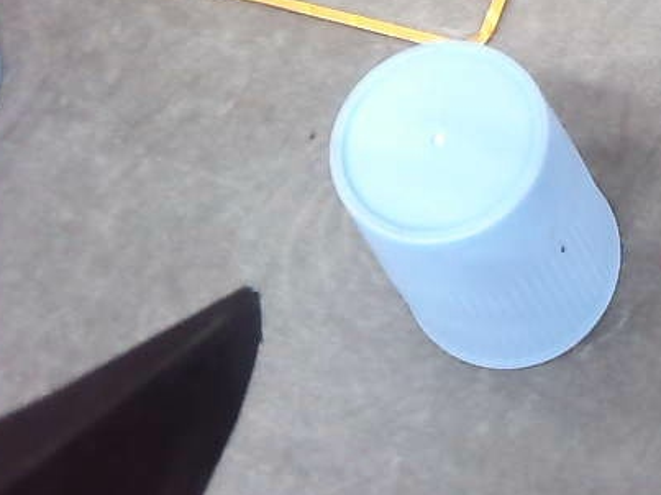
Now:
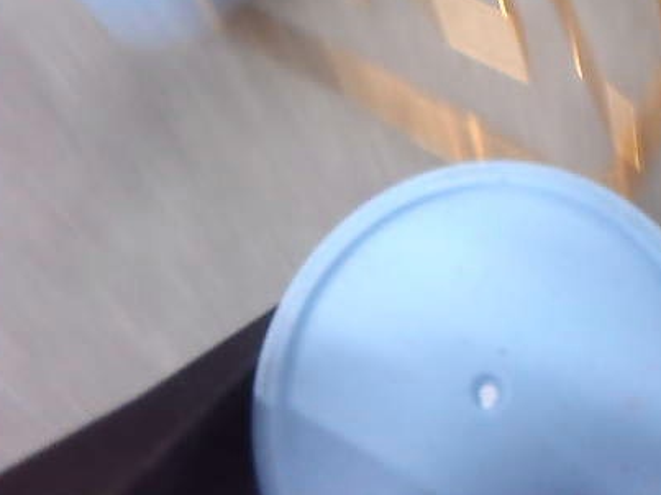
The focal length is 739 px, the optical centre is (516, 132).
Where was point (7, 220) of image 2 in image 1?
out of view
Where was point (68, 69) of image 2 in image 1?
out of view
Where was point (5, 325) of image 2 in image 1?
out of view
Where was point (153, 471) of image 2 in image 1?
on the gripper
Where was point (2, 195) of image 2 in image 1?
out of view
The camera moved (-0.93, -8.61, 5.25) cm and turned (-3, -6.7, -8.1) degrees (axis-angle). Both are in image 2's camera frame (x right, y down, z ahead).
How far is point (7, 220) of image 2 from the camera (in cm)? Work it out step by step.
Same point in image 1: out of view, so can't triangulate
Depth ≈ 32.0 cm
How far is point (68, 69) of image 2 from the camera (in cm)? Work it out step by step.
Same point in image 1: out of view, so can't triangulate
Depth ≈ 34.6 cm
